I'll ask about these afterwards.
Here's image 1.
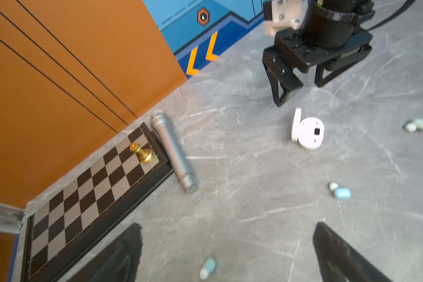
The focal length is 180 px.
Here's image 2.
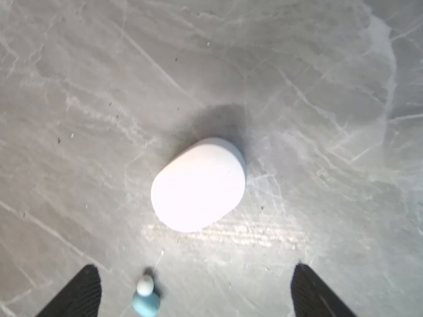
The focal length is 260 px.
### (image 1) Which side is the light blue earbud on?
right

